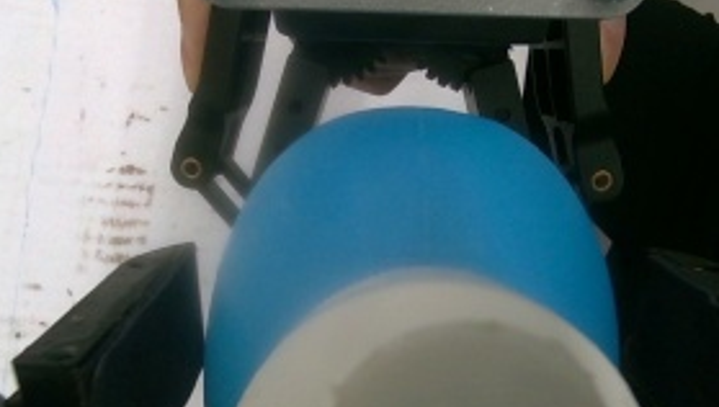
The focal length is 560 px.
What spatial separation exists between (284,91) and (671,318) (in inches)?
3.22

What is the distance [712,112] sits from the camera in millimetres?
436

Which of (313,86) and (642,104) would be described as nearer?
(313,86)

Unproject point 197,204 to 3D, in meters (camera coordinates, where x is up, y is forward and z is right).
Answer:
(-0.001, 0.354, -0.103)

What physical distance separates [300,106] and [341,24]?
23mm

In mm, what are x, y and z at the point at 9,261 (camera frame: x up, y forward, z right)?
(-37, 348, -221)

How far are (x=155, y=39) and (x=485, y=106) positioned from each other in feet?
1.000

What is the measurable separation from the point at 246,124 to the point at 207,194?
24.6 centimetres

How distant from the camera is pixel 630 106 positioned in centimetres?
44.9

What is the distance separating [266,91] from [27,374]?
0.301 metres

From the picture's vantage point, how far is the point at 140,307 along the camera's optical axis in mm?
96

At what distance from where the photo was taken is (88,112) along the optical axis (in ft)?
1.174

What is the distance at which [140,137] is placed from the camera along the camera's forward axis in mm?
357

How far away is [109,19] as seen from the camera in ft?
1.193

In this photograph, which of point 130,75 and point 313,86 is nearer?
point 313,86

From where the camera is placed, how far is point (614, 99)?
1.482 feet

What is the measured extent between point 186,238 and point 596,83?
11.56 inches

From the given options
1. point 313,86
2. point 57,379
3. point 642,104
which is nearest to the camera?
point 57,379

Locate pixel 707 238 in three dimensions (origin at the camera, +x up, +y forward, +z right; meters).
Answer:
(-0.026, 0.416, 0.260)

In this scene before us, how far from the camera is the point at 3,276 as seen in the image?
34.7 centimetres

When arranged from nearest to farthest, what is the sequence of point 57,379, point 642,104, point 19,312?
point 57,379
point 19,312
point 642,104

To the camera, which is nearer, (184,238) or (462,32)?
(462,32)

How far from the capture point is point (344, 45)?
10.3 centimetres
